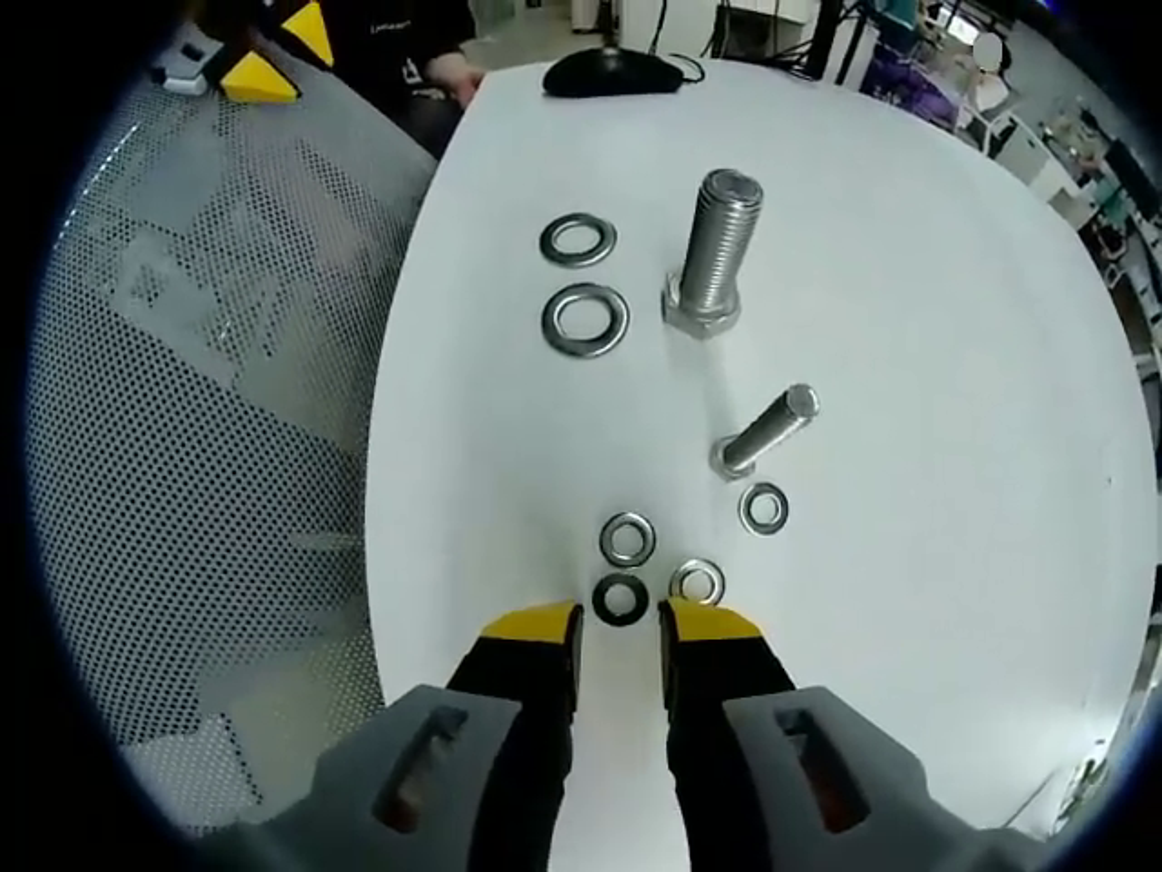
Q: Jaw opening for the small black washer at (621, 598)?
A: ~19 millimeters
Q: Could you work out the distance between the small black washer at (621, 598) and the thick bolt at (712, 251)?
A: ~119 millimeters
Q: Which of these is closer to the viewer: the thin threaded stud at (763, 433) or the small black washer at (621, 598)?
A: The thin threaded stud
